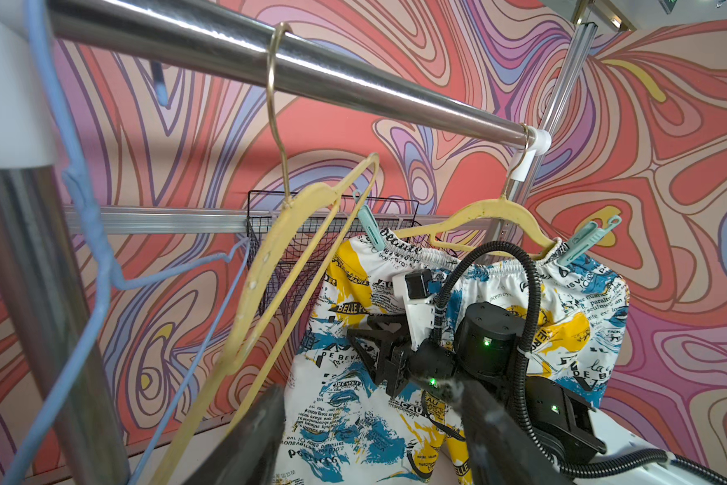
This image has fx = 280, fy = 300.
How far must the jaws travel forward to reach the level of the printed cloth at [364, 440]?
About 21.0 centimeters.

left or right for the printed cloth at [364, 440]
Confirmed: left.

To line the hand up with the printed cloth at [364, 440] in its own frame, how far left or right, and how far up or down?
It's 1.4 centimeters left and 39.3 centimeters down in the gripper's frame.

